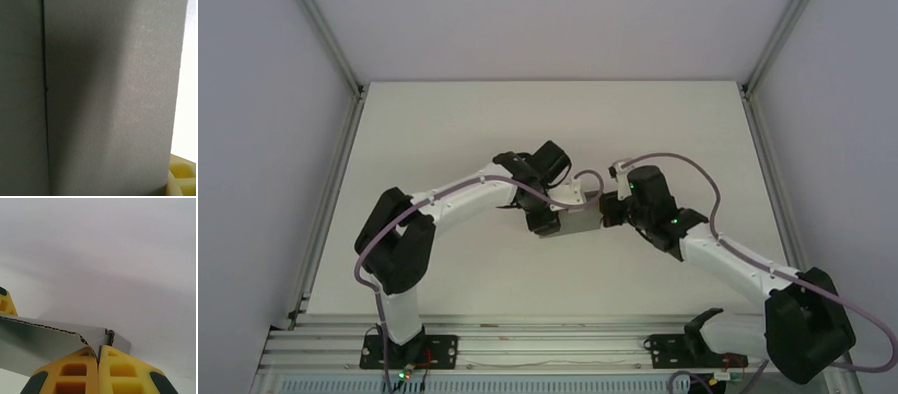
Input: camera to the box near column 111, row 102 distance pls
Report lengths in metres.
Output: Roughly 0.050 meters.
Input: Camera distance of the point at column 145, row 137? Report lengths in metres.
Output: Roughly 0.052 meters.
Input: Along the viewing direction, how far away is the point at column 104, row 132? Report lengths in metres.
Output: Roughly 0.051 meters.
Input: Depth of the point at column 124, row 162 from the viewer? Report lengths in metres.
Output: Roughly 0.053 meters.
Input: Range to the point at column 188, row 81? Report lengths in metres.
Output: Roughly 0.144 meters.
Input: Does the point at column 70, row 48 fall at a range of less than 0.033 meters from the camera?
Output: No.
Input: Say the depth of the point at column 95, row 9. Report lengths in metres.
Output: Roughly 0.045 meters.
